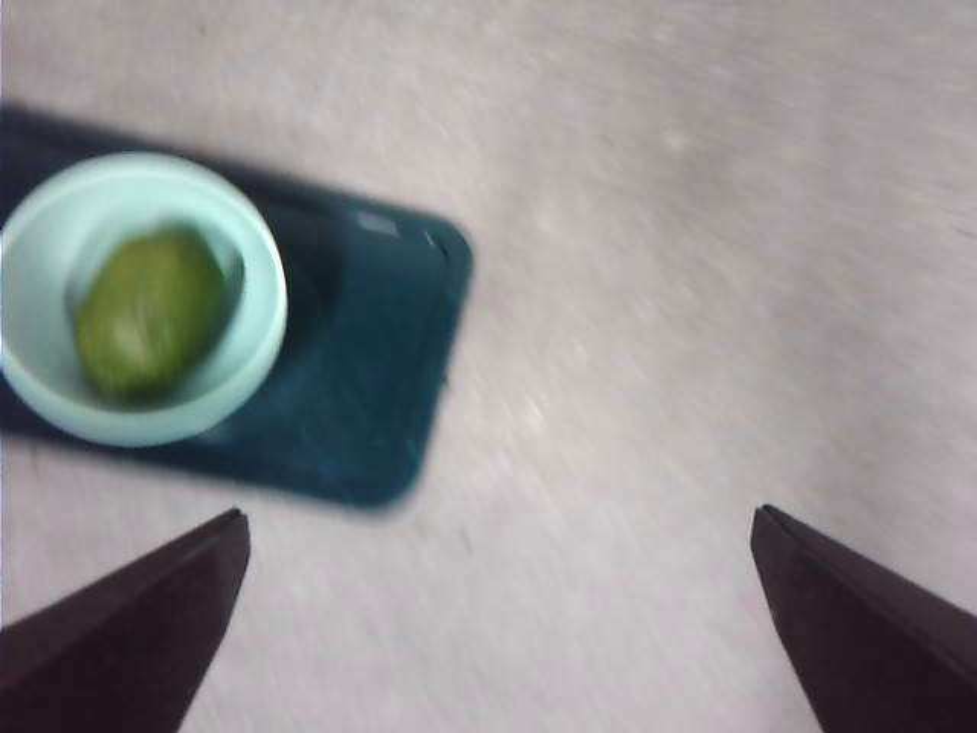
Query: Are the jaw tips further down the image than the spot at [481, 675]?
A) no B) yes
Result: A
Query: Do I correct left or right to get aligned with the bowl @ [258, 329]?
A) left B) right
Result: A
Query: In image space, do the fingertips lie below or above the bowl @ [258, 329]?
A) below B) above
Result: A
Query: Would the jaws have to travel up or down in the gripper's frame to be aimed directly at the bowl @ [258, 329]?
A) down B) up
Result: A
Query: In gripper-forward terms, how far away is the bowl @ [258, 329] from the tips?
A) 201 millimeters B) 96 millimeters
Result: A
